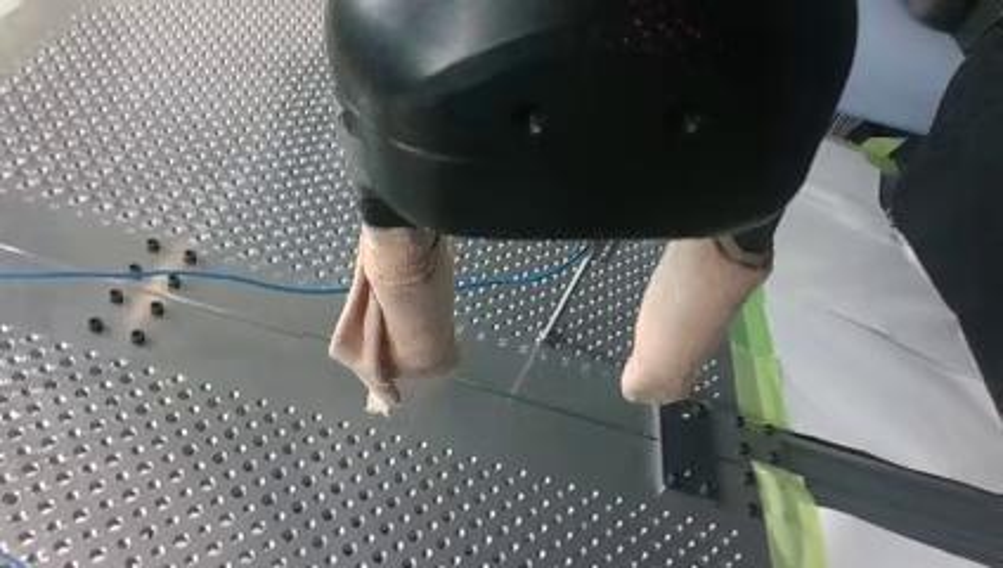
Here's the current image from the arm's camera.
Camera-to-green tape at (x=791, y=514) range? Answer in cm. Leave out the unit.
60.3
